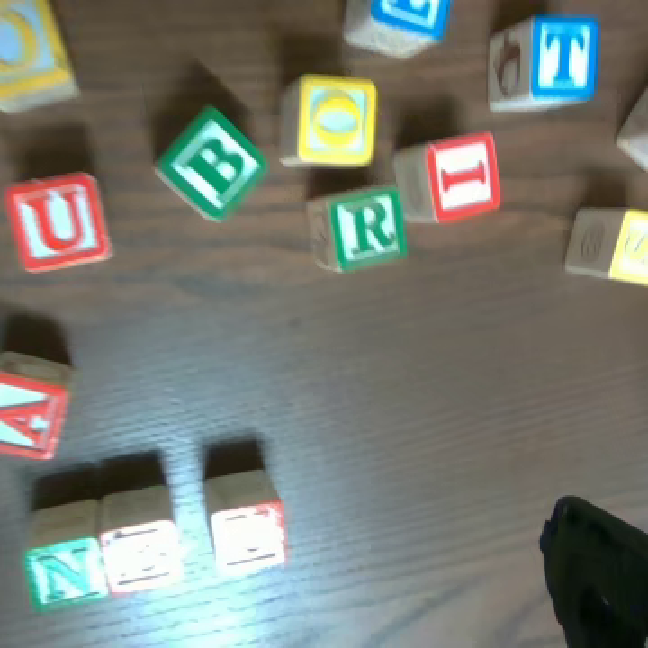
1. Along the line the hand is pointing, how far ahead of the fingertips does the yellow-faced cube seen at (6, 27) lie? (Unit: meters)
About 0.138 m, forward only.
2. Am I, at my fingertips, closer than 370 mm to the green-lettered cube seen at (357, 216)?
Yes.
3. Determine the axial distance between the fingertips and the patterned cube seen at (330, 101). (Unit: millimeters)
Roughly 158 mm.
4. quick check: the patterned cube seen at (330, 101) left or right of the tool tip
It's right for the patterned cube seen at (330, 101).
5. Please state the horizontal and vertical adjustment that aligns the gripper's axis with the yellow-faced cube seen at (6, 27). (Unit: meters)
The gripper should go 0.081 m to the left and 0.076 m up.
